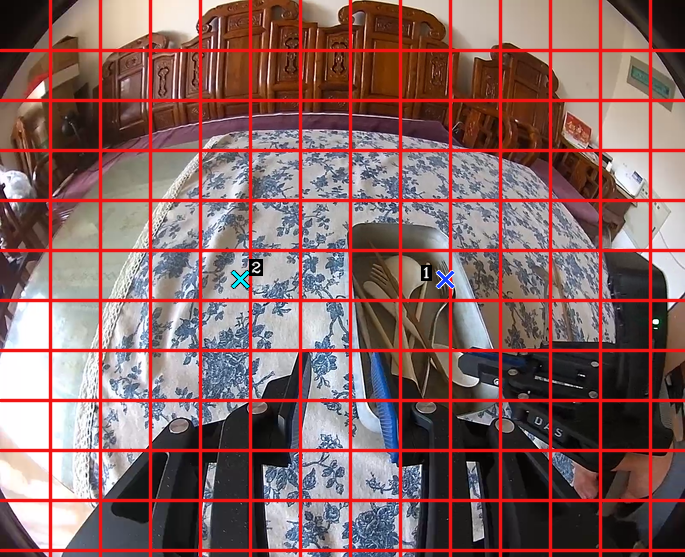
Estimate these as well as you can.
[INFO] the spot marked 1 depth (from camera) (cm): 29
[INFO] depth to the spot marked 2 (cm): 29
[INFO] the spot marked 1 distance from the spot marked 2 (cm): 24
